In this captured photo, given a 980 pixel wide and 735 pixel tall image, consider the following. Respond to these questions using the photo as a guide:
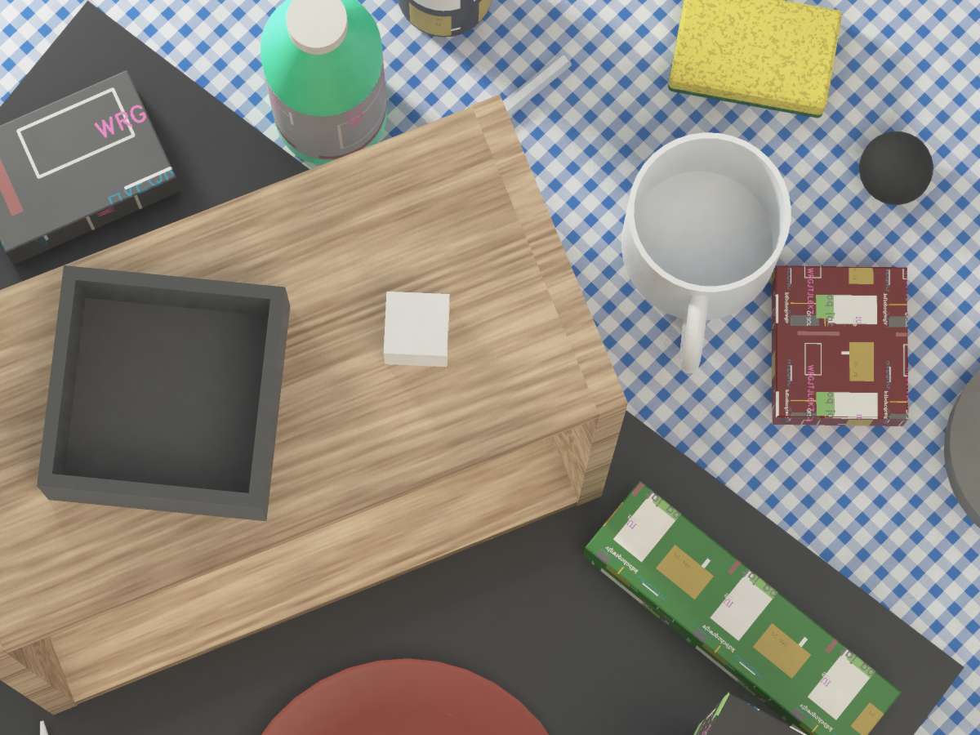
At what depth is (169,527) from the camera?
1.574 metres

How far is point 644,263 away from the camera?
1.837 m

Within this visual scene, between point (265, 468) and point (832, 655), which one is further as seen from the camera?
point (832, 655)

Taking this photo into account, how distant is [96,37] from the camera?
1.928 metres

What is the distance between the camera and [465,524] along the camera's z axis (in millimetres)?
1869

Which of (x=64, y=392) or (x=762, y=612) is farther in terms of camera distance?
(x=762, y=612)

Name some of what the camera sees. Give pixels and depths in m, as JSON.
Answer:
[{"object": "cube", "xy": [416, 329], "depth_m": 1.562}]

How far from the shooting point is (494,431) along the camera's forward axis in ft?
5.192

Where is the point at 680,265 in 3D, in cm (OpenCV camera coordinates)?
(10.3, -5.5, 190.7)

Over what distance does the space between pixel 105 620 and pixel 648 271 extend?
0.340 m

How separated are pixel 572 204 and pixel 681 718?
285mm

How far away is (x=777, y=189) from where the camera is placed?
1.850 metres

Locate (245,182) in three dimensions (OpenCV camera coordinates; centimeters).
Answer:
(-13.3, -10.1, 191.5)

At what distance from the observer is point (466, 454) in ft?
5.186

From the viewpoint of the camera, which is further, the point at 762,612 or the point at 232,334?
the point at 762,612

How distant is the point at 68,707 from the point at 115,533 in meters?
0.310

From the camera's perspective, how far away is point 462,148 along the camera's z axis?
160.5cm

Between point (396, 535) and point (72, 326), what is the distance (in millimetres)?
360
